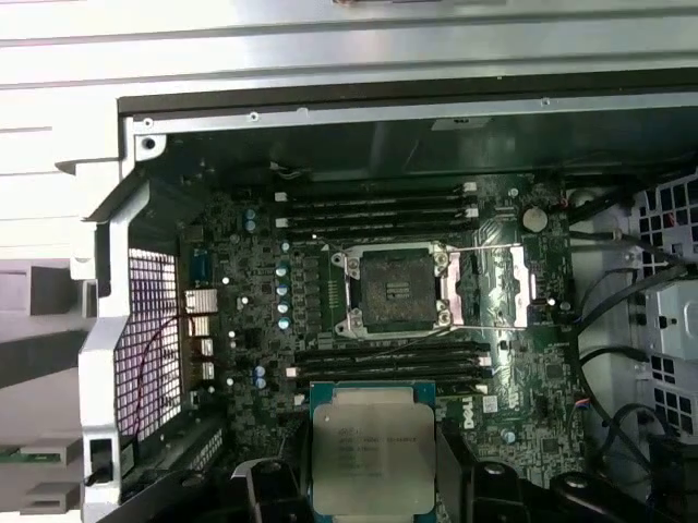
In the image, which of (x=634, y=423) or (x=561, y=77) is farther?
(x=634, y=423)

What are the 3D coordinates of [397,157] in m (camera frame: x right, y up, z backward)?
(0.034, 0.076, -0.299)

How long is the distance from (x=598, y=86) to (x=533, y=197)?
0.157 meters

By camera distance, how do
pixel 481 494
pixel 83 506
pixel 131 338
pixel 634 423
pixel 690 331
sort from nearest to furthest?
pixel 481 494, pixel 83 506, pixel 131 338, pixel 690 331, pixel 634 423

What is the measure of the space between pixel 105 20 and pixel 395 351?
0.381m

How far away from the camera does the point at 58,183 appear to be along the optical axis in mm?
370

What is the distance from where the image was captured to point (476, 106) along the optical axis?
20.3cm

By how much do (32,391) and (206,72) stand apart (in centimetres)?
30.8

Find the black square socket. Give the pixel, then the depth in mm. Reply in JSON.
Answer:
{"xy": [395, 288], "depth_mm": 347}

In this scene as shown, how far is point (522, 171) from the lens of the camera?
0.354 meters

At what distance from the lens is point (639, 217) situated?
35.7 centimetres

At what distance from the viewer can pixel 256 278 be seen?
34.9 centimetres

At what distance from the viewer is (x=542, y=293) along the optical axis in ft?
1.147

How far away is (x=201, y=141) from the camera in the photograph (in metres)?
0.247

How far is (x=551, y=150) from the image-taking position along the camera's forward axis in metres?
0.291

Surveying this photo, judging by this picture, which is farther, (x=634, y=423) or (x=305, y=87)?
(x=634, y=423)

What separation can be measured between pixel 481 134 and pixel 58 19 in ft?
1.246

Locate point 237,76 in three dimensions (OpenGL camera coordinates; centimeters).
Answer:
(-9.6, 16.6, -37.3)

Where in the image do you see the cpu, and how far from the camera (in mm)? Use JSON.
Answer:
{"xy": [373, 446], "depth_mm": 151}
